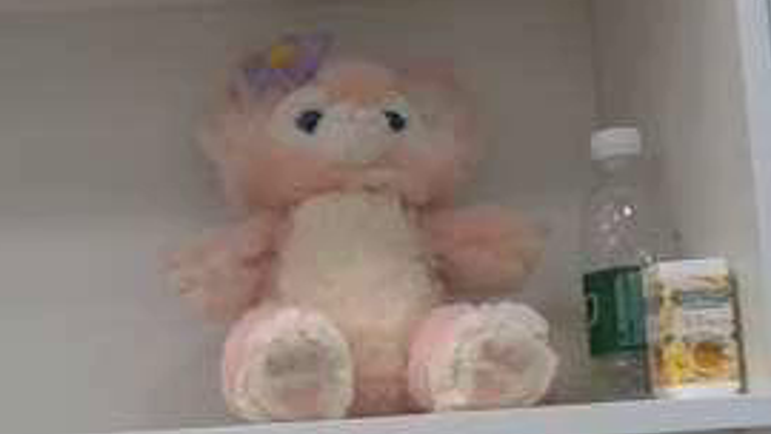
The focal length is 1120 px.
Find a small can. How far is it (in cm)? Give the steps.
Pixel: (695, 326)
Opposite edges: (648, 330), (736, 326)
Size in pixels = sqrt((736 - 648)^2 + (330 - 326)^2) = 88 px
Actual size ≈ 4.9 cm
Distance from the camera = focal length * actual size / size in pixels = 1120 * 4.9 / 88 = 62.4 cm
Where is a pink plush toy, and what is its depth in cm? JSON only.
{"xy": [346, 155], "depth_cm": 71.9}
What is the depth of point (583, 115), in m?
0.857
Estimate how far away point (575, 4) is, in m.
0.864
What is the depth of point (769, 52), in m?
0.619
